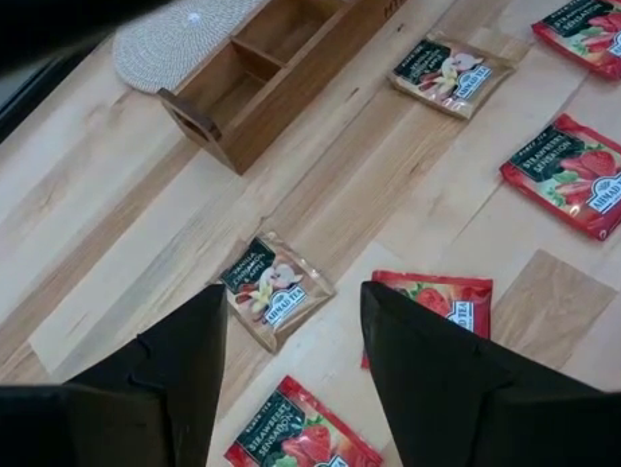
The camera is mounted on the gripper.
[request] Work out where to send the fingers, relative to themselves, to reach the brown wooden three-compartment tray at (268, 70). Give it in cm. Leave out the unit. Use signs: + is left and down and forward.
[reply] [0.2, -5.6, 29.1]
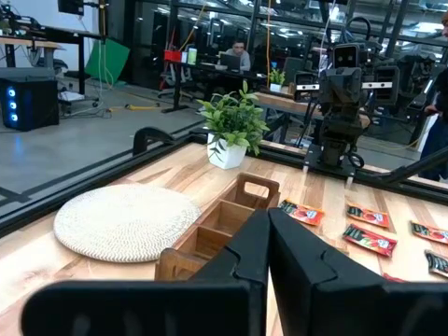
[request] Work out where to send the fingers, relative to themselves, to reach the red tea sachet at (371, 241). Give it in cm. Leave out the unit. Count left and down and forward as positive.
[reply] [-19.8, 21.6, 32.1]
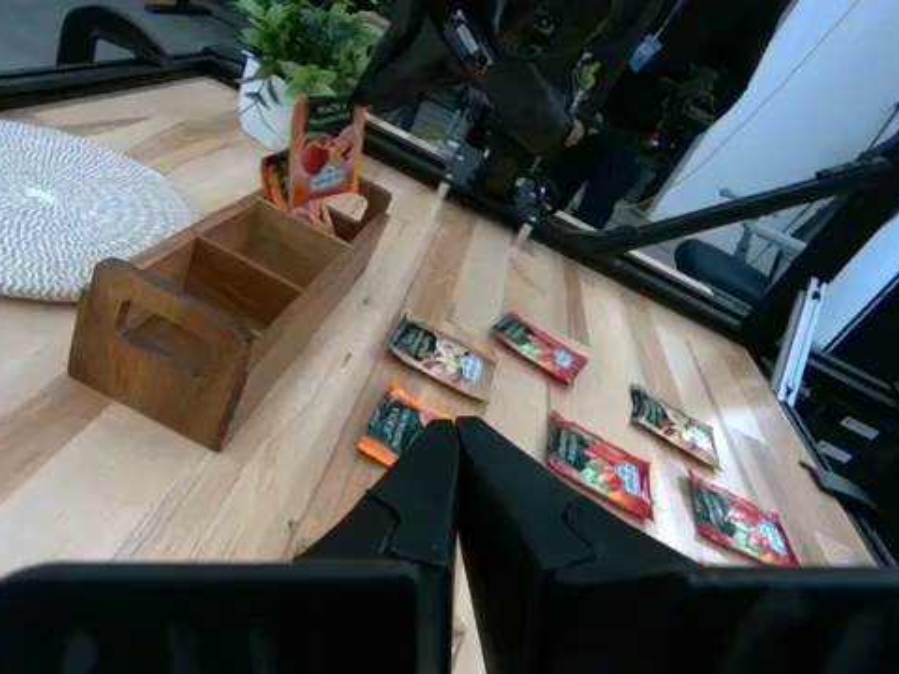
[request] Work out where to send the fingers, relative to themselves, to reach the red tea sachet at (589, 459). Give it in cm. Leave out the unit. Use signs: + is left and down and forward.
[reply] [-10.9, 14.8, 24.5]
